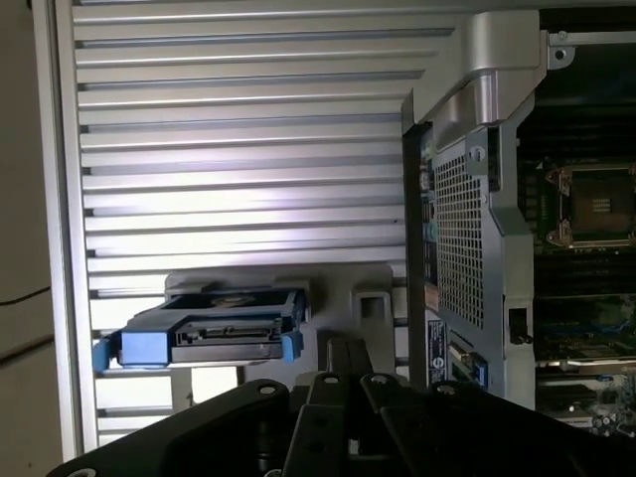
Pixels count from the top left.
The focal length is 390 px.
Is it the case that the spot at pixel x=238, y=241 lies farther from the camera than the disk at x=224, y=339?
Yes

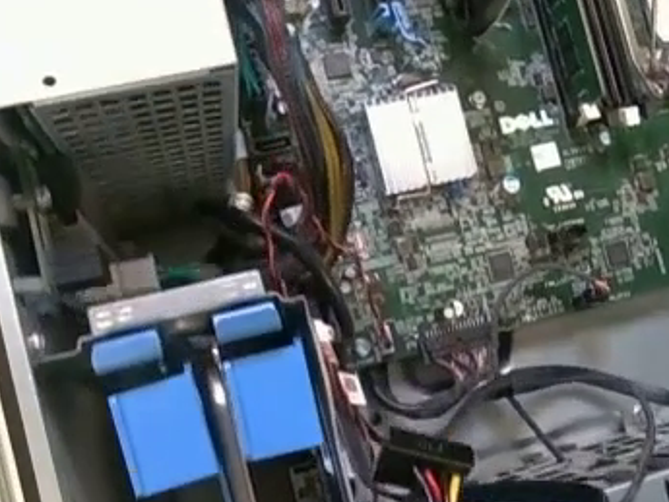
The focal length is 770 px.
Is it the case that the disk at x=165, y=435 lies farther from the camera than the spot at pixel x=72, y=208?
No

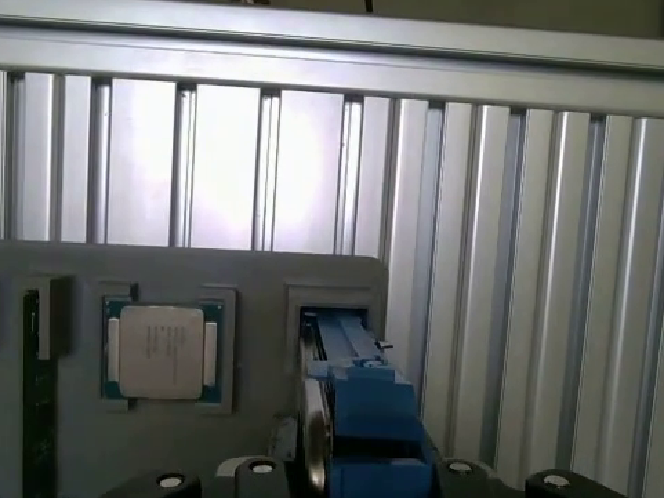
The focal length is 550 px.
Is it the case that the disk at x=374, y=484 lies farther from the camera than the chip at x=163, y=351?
No

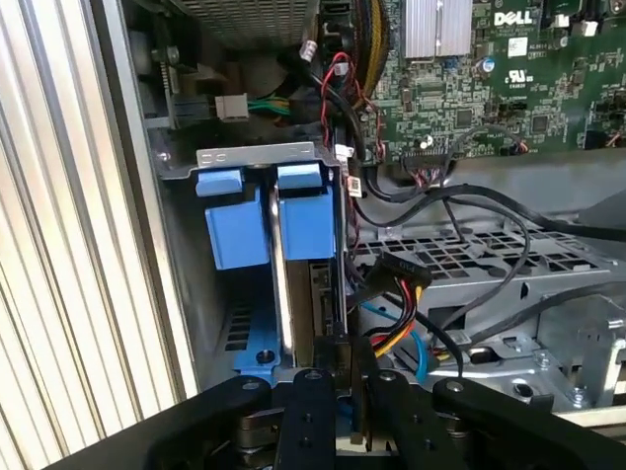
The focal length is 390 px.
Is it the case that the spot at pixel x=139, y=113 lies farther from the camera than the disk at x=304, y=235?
No

